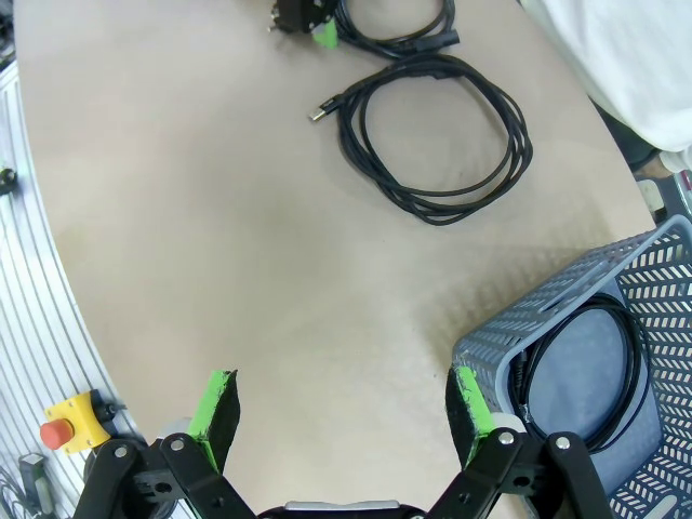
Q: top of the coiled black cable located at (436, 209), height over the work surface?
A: 31 millimeters.
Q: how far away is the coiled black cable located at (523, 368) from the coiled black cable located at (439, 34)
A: 326 millimeters.
